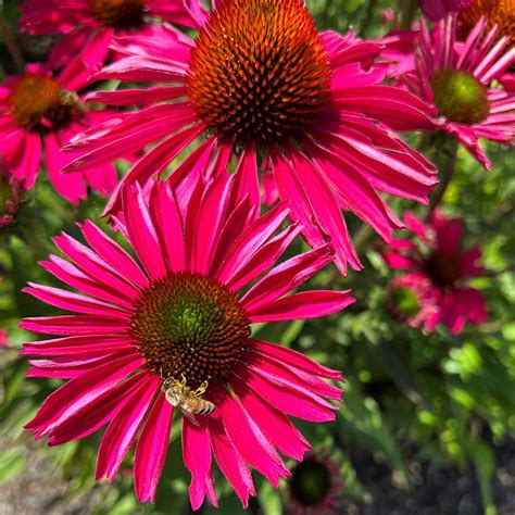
What depth does the camera see the pink petal at (80, 393) at? Use inches.
8.6 inches.
What's the distance from my viewpoint to the spot at (1, 324)? Use inches.
12.5 inches.
Estimate how far the pink petal at (80, 393) lies from the spot at (211, 55) in the physical scene. Use inches.
3.9 inches.
Does the flower center disc at (189, 328) fall at a range of less than 20 inches from the camera? Yes or no?
Yes.
depth of the bee
Use inches.
8.6 inches.
In this picture, how far from the camera is the drooping petal at (152, 449)? Use inches.
8.6 inches.
Find the depth of the echinacea flower at (184, 337). Use inches.
9.0 inches.
